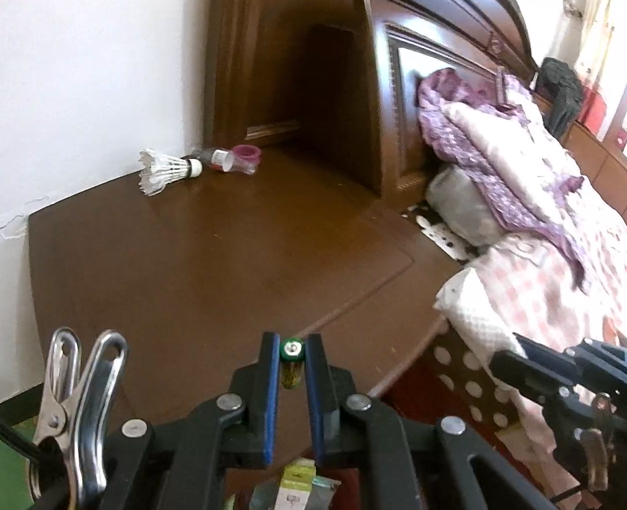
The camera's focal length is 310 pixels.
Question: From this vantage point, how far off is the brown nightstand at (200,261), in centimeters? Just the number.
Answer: 28.9

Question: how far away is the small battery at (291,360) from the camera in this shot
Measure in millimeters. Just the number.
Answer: 109

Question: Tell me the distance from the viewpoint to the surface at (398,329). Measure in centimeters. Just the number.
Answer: 28.1

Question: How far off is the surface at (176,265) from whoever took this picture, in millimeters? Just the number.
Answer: 279

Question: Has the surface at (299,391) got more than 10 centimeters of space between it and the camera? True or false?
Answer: True

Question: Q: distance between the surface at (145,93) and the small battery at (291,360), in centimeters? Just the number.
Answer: 38.4

